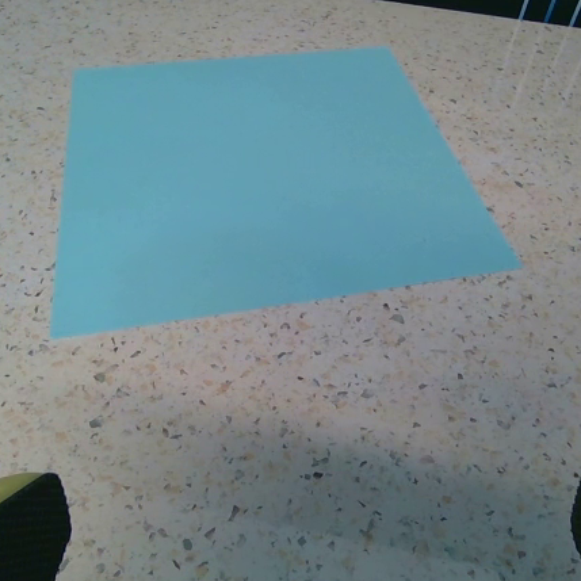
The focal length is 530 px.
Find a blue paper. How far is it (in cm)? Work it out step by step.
Location: (260, 182)
Edge pixels: (61, 205), (449, 148)
Span in the image = sqrt((449 - 61)^2 + (205 - 148)^2) = 392 px
True span: about 19.0 cm
Depth = focal length * true span / span in the image = 530 * 19.0 / 392 = 25.7 cm
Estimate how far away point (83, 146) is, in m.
0.261
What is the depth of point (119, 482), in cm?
16.3
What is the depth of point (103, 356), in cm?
19.0
